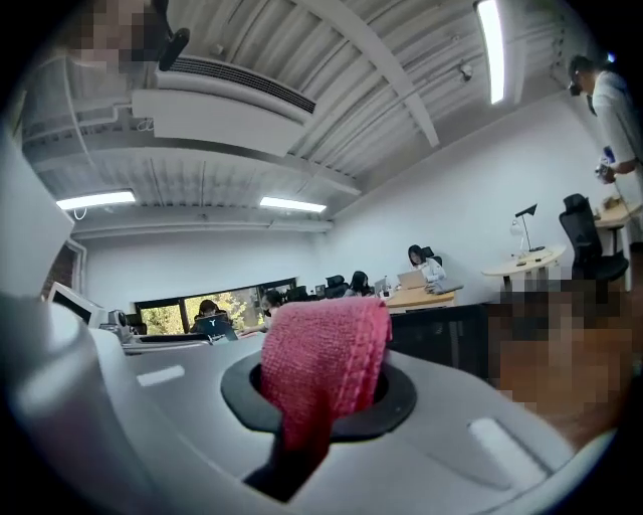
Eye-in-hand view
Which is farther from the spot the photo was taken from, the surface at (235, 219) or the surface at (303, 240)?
surface at (303, 240)

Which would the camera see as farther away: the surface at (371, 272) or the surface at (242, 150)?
surface at (371, 272)

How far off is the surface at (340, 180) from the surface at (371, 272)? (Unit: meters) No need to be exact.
1.9

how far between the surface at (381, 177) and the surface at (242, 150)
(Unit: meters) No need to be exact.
2.3

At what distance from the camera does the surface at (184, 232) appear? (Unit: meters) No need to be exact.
2.3

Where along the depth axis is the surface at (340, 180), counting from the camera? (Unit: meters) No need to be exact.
2.5

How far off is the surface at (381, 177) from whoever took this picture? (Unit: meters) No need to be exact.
2.5

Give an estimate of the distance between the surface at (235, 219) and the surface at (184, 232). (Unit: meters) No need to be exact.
1.2

